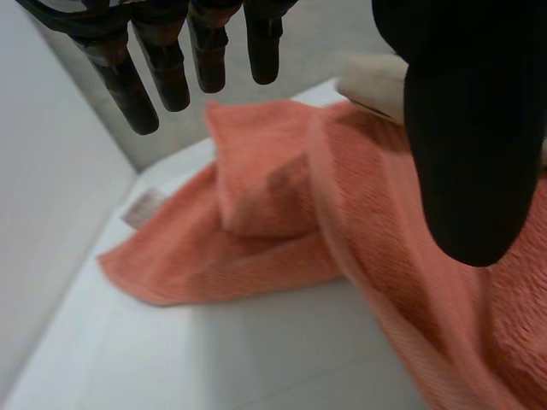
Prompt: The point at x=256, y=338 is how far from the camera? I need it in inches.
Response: Roughly 7.2 inches from the viewpoint.

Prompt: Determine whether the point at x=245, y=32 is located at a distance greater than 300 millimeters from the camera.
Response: yes

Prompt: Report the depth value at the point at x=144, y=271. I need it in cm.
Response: Roughly 28.8 centimeters from the viewpoint.

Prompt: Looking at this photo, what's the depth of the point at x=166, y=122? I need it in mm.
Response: It's about 620 millimeters away.

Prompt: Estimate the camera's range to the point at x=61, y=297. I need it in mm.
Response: I'd say 326 millimeters.

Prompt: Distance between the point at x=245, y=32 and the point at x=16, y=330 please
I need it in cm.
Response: Roughly 52.5 centimeters in a straight line.

